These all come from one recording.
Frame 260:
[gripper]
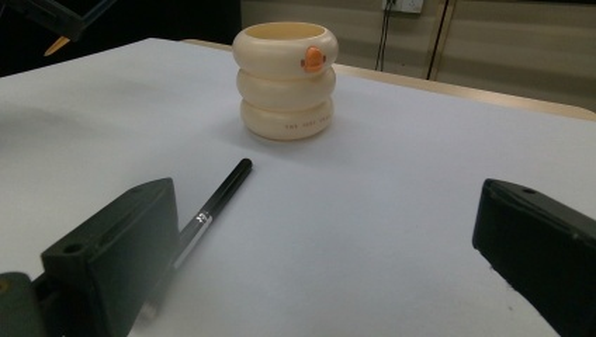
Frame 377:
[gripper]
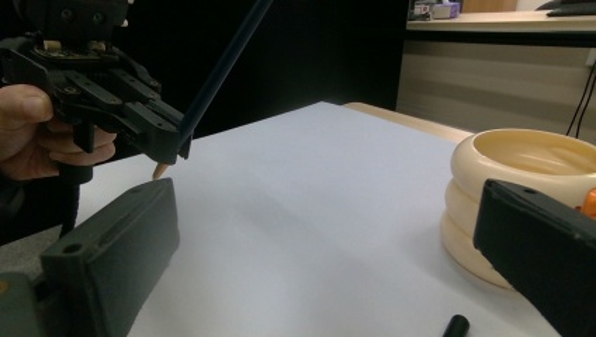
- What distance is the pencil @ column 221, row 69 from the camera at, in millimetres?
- 149 millimetres
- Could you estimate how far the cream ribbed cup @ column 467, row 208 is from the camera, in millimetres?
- 232 millimetres
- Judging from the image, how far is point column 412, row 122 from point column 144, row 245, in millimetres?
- 600 millimetres
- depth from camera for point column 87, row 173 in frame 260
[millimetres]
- 274 millimetres
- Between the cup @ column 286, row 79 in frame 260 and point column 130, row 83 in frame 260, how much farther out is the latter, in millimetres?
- 177 millimetres
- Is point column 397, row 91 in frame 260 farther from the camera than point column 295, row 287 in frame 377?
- yes
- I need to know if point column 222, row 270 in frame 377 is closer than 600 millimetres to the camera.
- yes
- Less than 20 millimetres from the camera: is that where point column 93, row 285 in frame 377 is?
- no
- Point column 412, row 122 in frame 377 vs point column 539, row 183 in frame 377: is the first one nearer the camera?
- no
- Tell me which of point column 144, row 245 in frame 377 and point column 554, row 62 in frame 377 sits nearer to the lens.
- point column 144, row 245 in frame 377
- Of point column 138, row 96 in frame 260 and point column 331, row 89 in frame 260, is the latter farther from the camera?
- no
